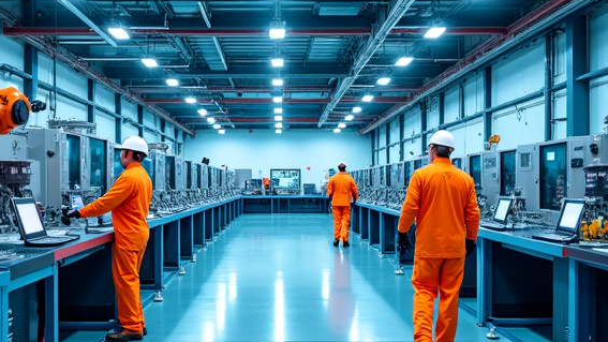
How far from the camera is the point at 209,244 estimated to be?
31.5 feet

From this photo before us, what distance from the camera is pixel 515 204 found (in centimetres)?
457

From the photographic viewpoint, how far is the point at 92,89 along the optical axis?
10.7 meters

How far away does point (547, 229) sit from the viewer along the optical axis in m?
4.10

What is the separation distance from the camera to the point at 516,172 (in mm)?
5076

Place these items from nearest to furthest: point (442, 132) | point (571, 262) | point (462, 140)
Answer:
point (571, 262), point (442, 132), point (462, 140)

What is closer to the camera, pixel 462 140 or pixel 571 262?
pixel 571 262

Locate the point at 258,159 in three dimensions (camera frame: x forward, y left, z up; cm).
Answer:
(2028, 176, 43)

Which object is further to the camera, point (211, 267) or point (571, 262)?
point (211, 267)

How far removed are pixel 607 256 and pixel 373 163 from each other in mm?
18159

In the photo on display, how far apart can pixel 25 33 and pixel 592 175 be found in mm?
7181

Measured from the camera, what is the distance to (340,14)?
8457 mm

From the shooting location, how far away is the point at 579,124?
698cm

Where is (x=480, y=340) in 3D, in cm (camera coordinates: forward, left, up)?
(403, -129, -125)

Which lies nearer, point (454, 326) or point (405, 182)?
point (454, 326)

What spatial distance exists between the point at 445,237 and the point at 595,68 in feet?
15.6

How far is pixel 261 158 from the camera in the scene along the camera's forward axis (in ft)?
66.5

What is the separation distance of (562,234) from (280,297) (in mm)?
2732

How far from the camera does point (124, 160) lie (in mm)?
3904

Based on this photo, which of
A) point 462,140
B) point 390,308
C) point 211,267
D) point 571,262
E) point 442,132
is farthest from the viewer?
point 462,140

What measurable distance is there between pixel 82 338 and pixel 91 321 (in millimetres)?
329

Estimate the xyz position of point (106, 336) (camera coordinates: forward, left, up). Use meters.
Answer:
(3.72, 1.43, -1.19)

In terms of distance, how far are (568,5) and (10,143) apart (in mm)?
5994
